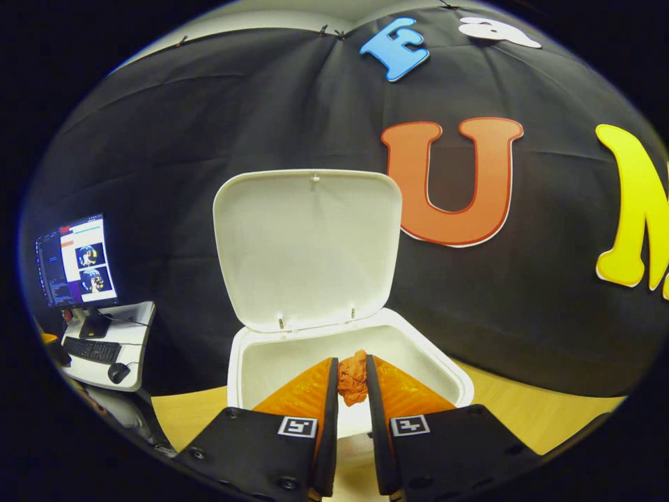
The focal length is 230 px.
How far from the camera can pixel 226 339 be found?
79.8 cm

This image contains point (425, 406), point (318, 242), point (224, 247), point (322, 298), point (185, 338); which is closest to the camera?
point (425, 406)

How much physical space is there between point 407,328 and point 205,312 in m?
0.832

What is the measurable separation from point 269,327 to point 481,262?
0.394 meters

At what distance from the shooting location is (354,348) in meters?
0.287

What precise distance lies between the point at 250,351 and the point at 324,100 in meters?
0.816

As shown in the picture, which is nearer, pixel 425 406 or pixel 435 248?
pixel 425 406

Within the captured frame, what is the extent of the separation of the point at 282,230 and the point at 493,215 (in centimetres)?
37.1

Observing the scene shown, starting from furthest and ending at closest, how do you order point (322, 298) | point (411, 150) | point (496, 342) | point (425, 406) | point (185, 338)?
point (185, 338) → point (411, 150) → point (496, 342) → point (322, 298) → point (425, 406)

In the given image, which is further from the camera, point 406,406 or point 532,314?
point 532,314

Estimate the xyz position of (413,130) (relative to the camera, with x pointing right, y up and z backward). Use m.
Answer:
(0.182, 0.332, -0.439)

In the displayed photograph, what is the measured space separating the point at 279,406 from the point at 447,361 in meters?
0.178

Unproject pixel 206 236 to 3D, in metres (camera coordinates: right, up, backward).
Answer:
(-0.437, 0.058, -0.667)

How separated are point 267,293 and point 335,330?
10.2cm

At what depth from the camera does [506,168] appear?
0.292 meters

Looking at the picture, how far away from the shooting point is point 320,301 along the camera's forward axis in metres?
0.262

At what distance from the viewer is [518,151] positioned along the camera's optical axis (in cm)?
26.2

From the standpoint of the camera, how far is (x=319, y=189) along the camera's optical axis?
211mm

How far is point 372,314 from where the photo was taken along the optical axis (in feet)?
0.965

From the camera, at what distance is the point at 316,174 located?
20.3 cm

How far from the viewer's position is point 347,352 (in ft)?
0.937

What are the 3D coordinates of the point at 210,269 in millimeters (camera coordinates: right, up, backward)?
(-445, -70, -707)

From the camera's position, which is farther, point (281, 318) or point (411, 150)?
point (411, 150)
